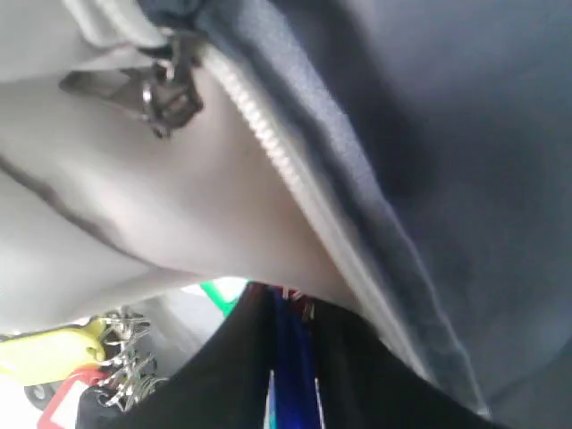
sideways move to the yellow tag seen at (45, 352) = Left 10 cm.
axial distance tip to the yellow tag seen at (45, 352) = 5 cm.
